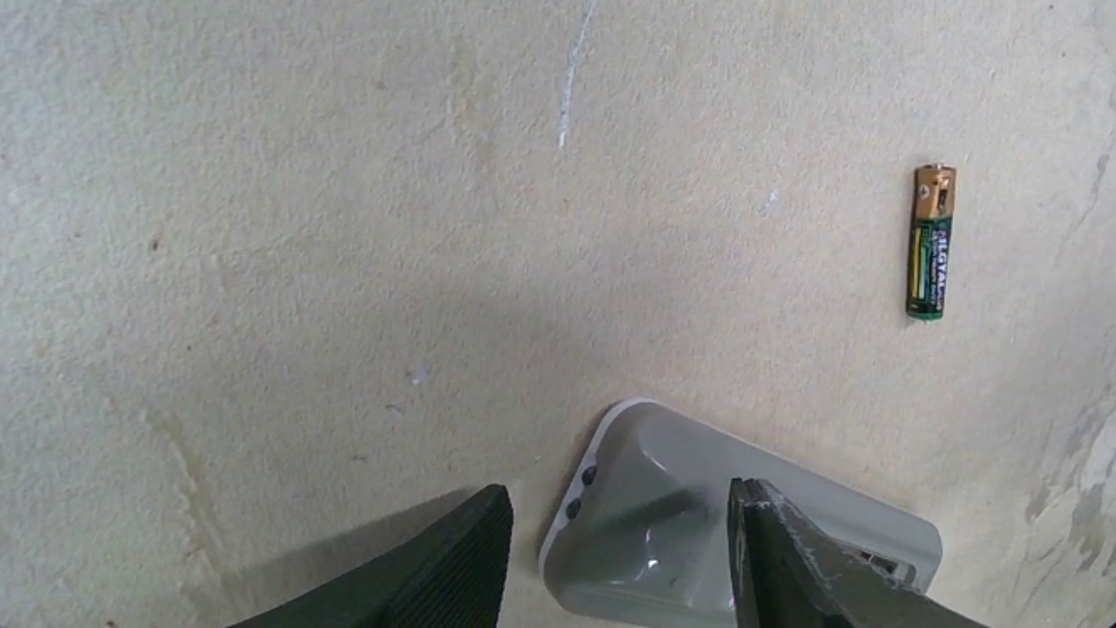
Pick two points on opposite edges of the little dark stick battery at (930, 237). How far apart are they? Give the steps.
Actual span ≈ 4.2 cm
Edge pixels: (924, 319), (936, 165)
Span in the image = √((936 - 924)² + (319 - 165)²) = 154 px
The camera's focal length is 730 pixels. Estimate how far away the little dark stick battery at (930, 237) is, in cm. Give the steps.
Depth = focal length · actual span / span in the image = 730 · 4.2 / 154 = 19.9 cm
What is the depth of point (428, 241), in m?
0.133
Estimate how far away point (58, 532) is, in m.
0.114
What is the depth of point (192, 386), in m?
0.119
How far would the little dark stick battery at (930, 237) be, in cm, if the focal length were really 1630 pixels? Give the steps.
Depth = focal length · actual span / span in the image = 1630 · 4.2 / 154 = 44.5 cm
